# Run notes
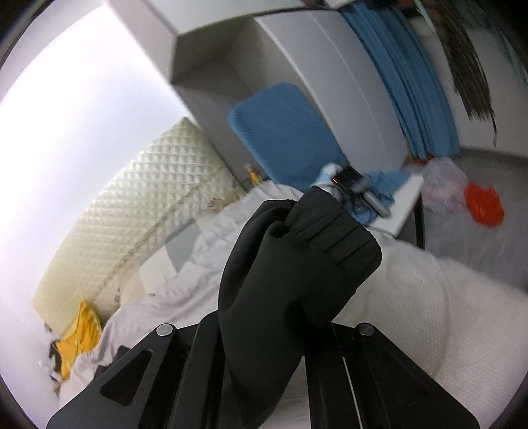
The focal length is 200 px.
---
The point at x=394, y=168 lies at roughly 113.4 cm from the camera.
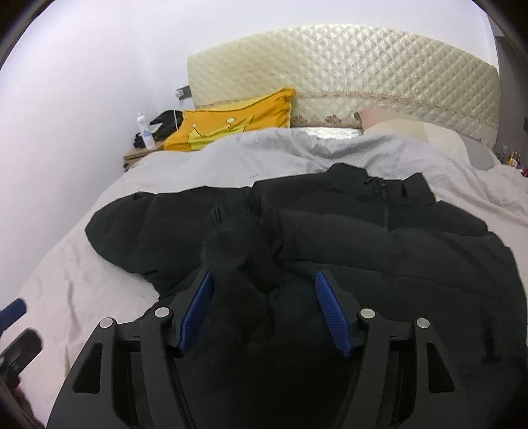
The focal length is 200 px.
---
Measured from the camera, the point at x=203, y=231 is 27.8 cm away.
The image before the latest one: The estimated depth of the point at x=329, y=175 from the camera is 72.1 cm.
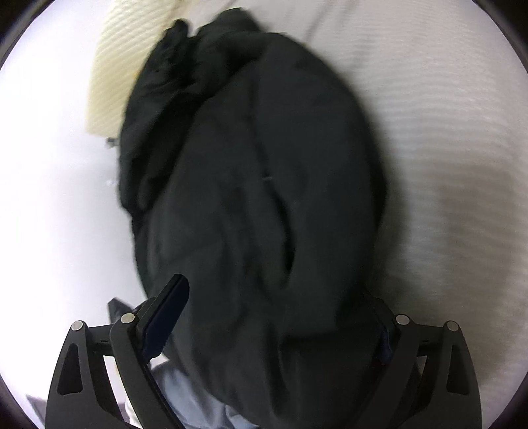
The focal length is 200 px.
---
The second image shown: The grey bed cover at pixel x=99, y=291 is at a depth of 27.9 cm.
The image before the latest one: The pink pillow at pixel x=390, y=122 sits 52.0 cm from the camera.
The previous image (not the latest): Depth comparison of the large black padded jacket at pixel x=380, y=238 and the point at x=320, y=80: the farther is the point at x=320, y=80.
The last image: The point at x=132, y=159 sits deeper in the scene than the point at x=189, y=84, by 7.6 cm.
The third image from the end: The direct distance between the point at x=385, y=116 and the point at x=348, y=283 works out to 138.7 cm.
